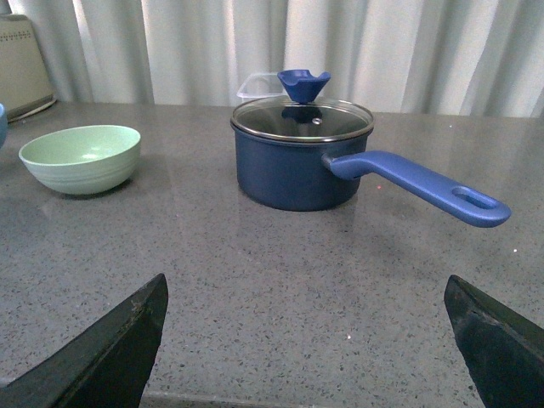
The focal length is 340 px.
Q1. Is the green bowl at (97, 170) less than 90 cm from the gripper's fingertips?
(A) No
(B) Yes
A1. (B) Yes

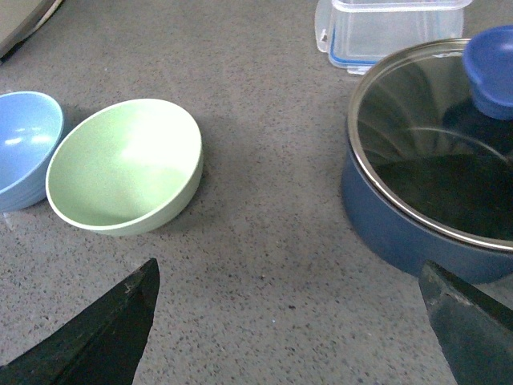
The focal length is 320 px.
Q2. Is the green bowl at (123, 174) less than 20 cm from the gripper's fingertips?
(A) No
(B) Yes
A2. (A) No

